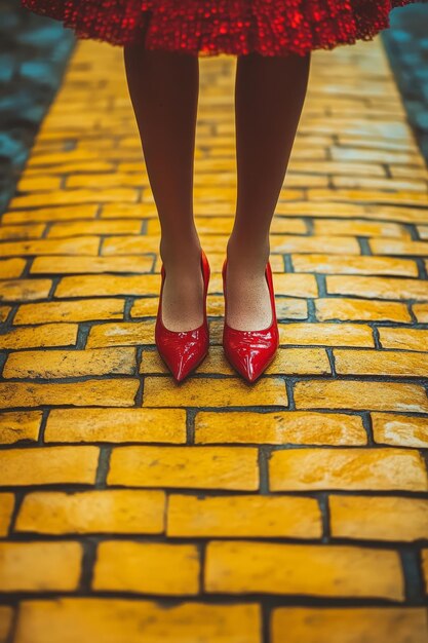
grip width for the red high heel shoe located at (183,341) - 7 cm.
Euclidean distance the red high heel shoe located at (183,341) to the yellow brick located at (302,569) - 35 cm.
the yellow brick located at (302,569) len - 21 cm.
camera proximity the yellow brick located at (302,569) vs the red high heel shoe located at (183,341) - The yellow brick.
